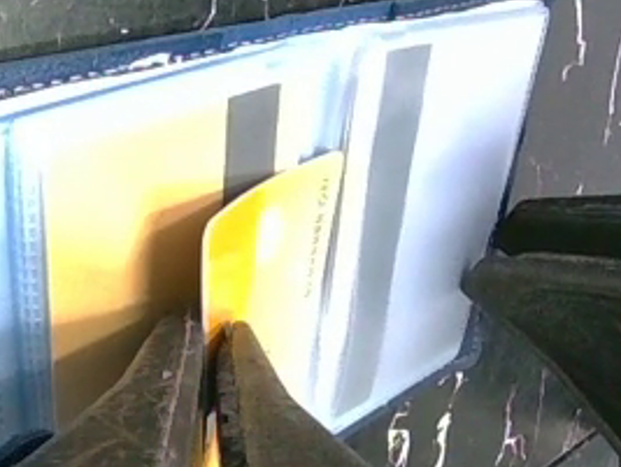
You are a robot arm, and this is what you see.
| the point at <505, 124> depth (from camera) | 0.214 meters |
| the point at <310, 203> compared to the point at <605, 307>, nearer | the point at <310, 203> |
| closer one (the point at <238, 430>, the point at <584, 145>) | the point at <238, 430> |
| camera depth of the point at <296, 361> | 0.186 meters |
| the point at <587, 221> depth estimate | 0.223 meters |
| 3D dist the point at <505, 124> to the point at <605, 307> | 0.047 meters |
